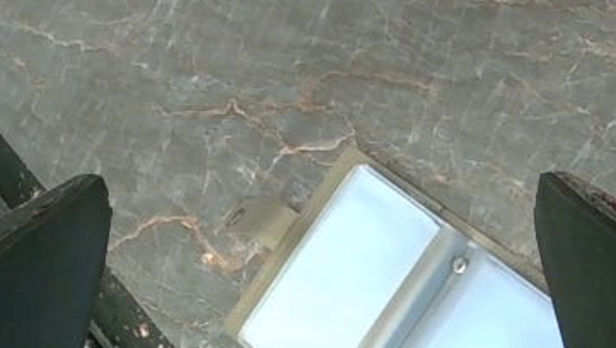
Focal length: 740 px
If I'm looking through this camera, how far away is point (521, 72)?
Roughly 32 centimeters.
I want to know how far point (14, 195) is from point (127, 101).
Straight line: 10 centimeters.
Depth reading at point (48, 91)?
Approximately 48 centimeters.
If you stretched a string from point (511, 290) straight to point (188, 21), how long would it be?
25 centimeters
